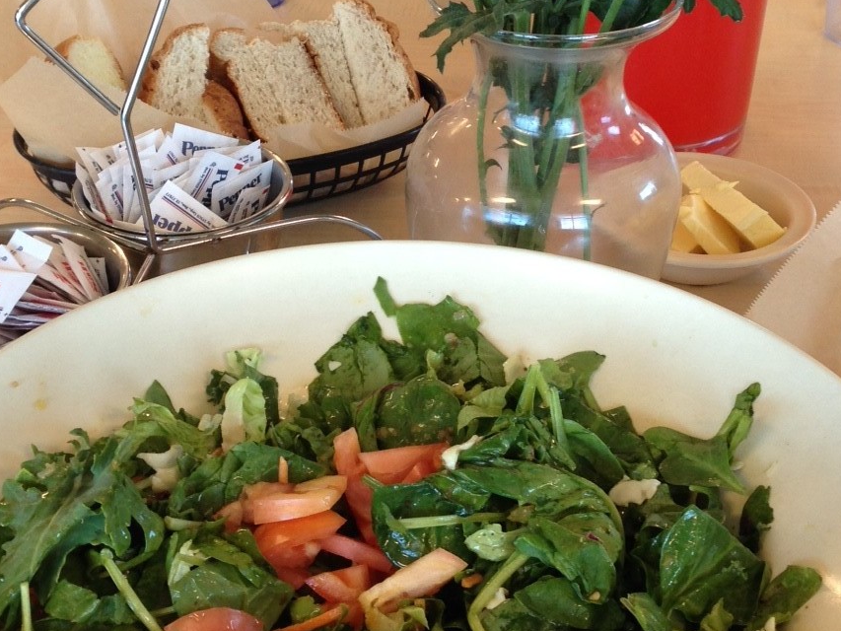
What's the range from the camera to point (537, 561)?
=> I'd estimate 76.6 cm.
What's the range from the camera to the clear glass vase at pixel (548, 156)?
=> I'd estimate 86.1 cm.
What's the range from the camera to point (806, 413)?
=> I'd estimate 79.7 cm.
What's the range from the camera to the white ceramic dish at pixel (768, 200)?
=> I'd estimate 104.3 cm.
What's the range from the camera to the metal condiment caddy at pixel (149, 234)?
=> I'd estimate 92.5 cm.
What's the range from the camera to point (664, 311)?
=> I'd estimate 83.5 cm.
